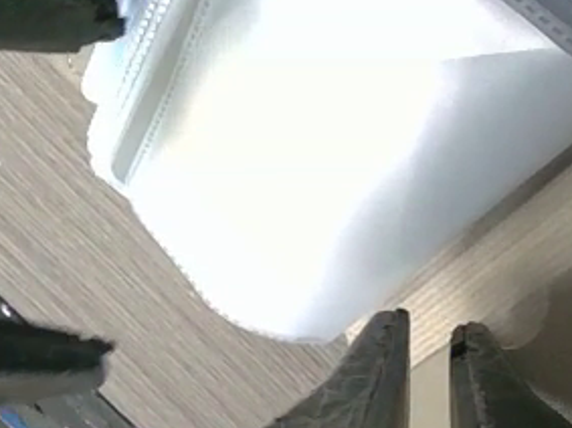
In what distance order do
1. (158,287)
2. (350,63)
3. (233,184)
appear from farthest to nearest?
(158,287) > (233,184) > (350,63)

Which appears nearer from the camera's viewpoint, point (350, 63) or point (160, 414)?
point (350, 63)

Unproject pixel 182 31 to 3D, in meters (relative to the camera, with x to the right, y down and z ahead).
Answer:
(-0.015, -0.028, 0.137)

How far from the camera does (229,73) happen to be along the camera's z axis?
13.4 centimetres

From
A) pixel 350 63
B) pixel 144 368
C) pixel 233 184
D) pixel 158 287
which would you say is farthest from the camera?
pixel 144 368

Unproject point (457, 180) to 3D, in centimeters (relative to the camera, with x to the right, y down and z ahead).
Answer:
(2.5, -0.5, 12.6)

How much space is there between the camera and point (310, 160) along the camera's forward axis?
13.5cm

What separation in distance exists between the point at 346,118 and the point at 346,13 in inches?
0.65

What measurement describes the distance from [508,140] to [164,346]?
0.15 m

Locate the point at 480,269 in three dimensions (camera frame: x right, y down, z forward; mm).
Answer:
(31, 9, 138)

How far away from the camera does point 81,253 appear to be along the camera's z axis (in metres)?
0.24

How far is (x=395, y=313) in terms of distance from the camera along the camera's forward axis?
0.481 feet

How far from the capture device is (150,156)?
158mm

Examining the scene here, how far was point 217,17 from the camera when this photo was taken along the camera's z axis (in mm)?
130

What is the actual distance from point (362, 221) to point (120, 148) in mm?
47

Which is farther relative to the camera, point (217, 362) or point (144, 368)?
point (144, 368)

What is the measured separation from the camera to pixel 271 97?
0.433 feet

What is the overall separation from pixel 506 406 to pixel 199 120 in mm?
72

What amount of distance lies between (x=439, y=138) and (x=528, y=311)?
0.108ft

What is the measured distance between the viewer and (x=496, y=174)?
12.3cm

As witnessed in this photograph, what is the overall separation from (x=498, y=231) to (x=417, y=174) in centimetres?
1.7

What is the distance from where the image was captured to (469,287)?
14.1cm
